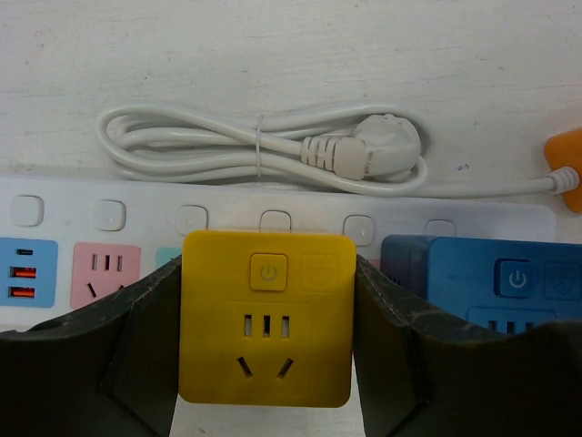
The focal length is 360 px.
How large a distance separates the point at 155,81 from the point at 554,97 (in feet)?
0.78

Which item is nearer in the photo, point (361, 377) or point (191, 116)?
point (361, 377)

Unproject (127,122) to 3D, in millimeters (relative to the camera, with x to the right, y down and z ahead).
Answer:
(-81, -51, 183)

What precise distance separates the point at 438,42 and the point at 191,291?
0.20 metres

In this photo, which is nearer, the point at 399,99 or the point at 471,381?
the point at 471,381

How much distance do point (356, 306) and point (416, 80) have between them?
0.15 meters

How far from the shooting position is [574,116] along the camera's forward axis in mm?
212

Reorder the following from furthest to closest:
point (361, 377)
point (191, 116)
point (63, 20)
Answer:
point (63, 20) → point (191, 116) → point (361, 377)

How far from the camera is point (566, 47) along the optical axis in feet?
0.70

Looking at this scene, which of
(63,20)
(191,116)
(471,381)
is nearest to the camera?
(471,381)

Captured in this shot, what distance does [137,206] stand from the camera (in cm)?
17.8

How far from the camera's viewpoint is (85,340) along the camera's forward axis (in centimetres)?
6.6

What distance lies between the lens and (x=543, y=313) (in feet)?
0.39

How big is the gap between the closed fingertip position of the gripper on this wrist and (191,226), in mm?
52

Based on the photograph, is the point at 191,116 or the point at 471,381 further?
the point at 191,116

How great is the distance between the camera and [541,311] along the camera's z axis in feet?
0.39

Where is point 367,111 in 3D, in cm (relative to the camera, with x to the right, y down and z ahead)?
(4.2, -5.6, 18.0)

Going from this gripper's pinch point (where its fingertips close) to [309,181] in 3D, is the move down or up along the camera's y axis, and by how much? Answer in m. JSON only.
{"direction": "up", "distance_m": 0.038}

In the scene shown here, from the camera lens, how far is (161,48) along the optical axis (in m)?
0.21

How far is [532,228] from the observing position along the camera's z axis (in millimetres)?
185

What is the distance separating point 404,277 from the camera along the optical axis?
0.478 ft

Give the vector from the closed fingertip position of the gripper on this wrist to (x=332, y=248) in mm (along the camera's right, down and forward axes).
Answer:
(21, -8, -30)

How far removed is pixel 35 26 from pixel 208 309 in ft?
0.69

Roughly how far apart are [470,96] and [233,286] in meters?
0.18

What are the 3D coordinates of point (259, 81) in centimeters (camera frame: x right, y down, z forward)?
(-1.4, -8.3, 21.0)

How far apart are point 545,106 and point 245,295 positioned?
215mm

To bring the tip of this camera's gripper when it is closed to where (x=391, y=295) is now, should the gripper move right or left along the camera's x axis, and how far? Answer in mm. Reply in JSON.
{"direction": "right", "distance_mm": 35}
